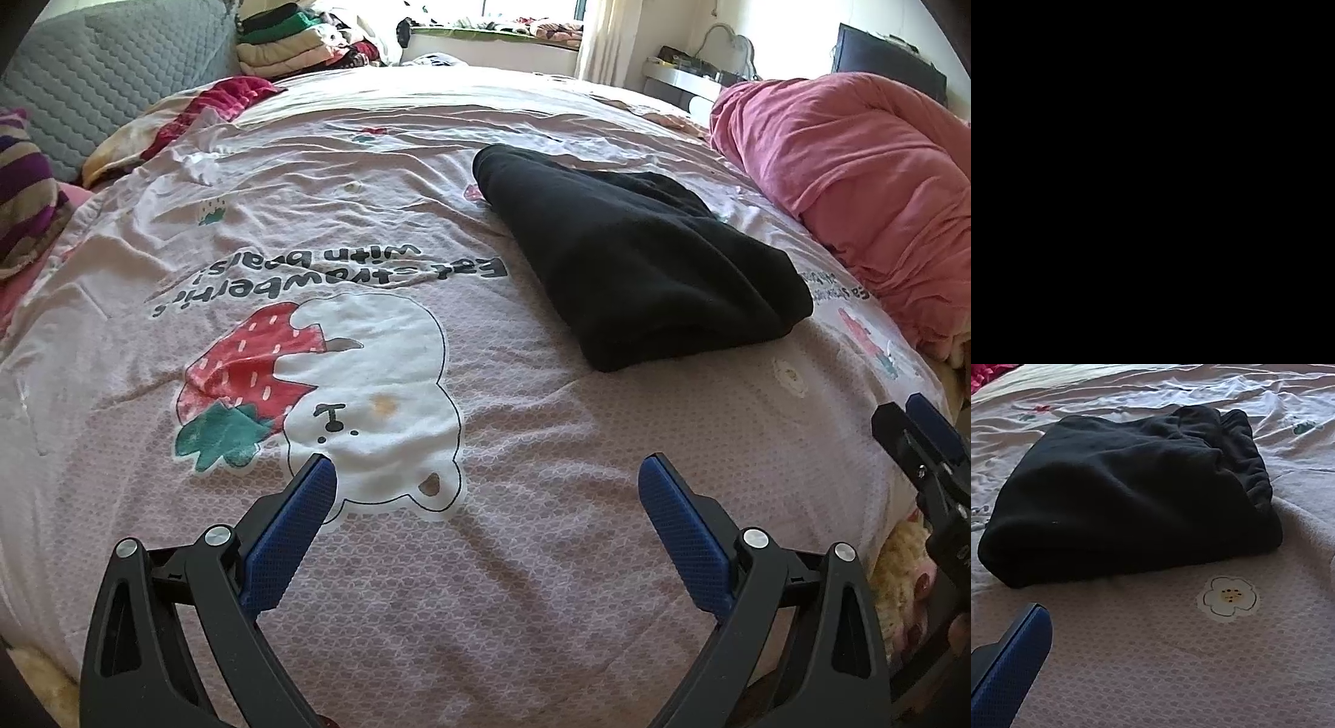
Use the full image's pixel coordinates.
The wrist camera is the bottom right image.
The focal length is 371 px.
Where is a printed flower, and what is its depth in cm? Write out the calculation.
Location: (1229, 598)
Edge pixels: (1196, 598), (1259, 598)
Span in pixels = 1259 - 1196 = 63 px
Real span ≈ 3.5 cm
Depth = focal length · real span / span in pixels = 371 · 3.5 / 63 = 20.6 cm
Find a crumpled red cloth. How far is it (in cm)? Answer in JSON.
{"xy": [974, 371], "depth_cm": 102.8}
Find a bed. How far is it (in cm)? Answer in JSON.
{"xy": [1324, 714], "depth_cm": 13.8}
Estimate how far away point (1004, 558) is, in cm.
21.5
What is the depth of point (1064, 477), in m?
0.235
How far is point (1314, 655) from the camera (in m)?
0.165
